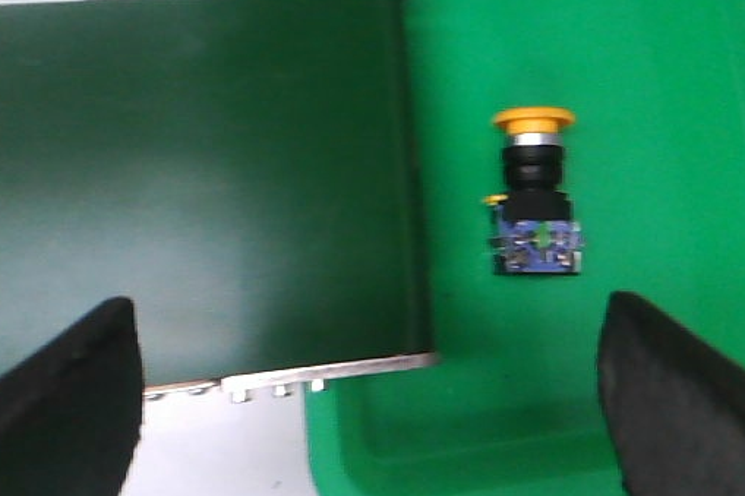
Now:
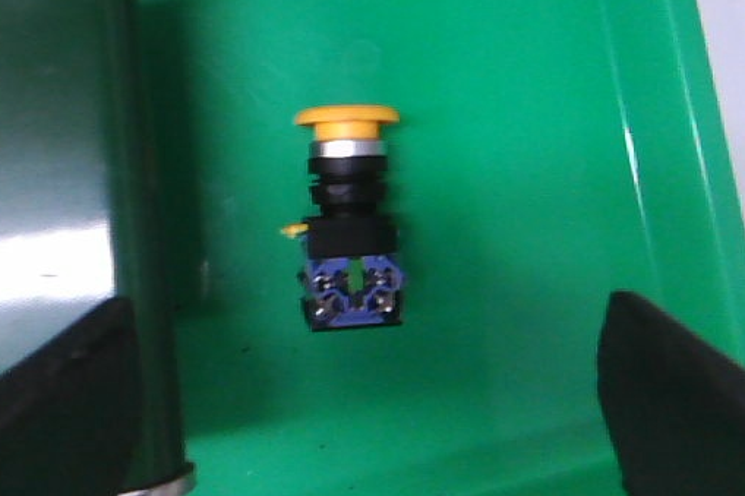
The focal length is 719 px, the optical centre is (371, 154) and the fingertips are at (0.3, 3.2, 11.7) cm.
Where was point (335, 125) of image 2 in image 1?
[527, 121]
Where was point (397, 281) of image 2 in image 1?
[574, 242]
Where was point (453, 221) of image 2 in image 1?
[613, 204]
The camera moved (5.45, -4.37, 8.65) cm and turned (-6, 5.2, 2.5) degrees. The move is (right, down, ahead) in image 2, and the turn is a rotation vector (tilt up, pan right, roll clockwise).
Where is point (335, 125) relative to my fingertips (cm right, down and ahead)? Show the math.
Match in image 1: (527, 121)
Lens distortion: small
With the camera's turn undone = (527, 121) rotated by (6, -5.2, -2.5) degrees = (458, 41)
Parallax in x = 458 − 335 = 123 px
Pixels from centre = 458 − 371 = 87 px
Depth = (focal length × move right − pixels from centre × move ahead) ÷ parallax = (719 × 5.45 − 87 × 8.65) ÷ 123 = (3918.55 − 752.55) ÷ 123 = 3166 ÷ 123 = 25.7 cm
Right of the camera = (x − centre x) × depth ÷ focal length = (335 − 371) × 25.7 ÷ 719 = -1.3 cm
Down from the camera = (y − centre y) × depth ÷ focal length = (125 − 154) × 25.7 ÷ 719 = -1.0 cm
Offset = (right, down, depth) − fingertips = (-1.3, -1.0, 25.7) − (0.3, 3.2, 11.7) = (-1.6, -4.2, 14.0) cm
Would the fingertips close on that exact spot? no
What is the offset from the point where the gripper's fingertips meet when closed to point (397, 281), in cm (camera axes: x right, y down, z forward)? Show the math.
Match in image 1: (574, 242)
Lens distortion: small
With the camera's turn undone = (574, 242) rotated by (6, -5.2, -2.5) degrees = (506, 158)
Parallax in y = 158 − 281 = -123 px
Pixels from centre = 158 − 154 = 4 px
Depth = (focal length × move down − pixels from centre × move ahead) ÷ parallax = (719 × (-4.37) − 4 × 8.65) ÷ (-123) = (-3142.03 − 34.6) ÷ (-123) = -3176.63 ÷ (-123) = 25.8 cm
Right of the camera = (x − centre x) × depth ÷ focal length = (397 − 371) × 25.8 ÷ 719 = 0.9 cm
Down from the camera = (y − centre y) × depth ÷ focal length = (281 − 154) × 25.8 ÷ 719 = 4.6 cm
Offset = (right, down, depth) − fingertips = (0.9, 4.6, 25.8) − (0.3, 3.2, 11.7) = (0.6, 1.4, 14.1) cm
Would the fingertips close on that exact spot? no
